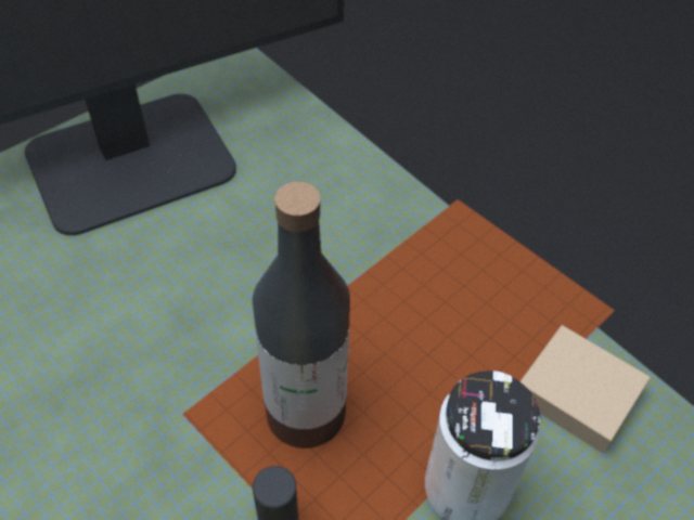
Q: For this image, is the camera closer to the monitor @ (105, 75) or not, when compared with the cylinder @ (275, 494)? Return a boolean.
A: false
Q: how far the box @ (583, 388) from the cylinder @ (275, 494)
A: 314 millimetres
Q: is the jar @ (482, 446) behind the point at (36, 108) depth-wise
Return a boolean.
A: false
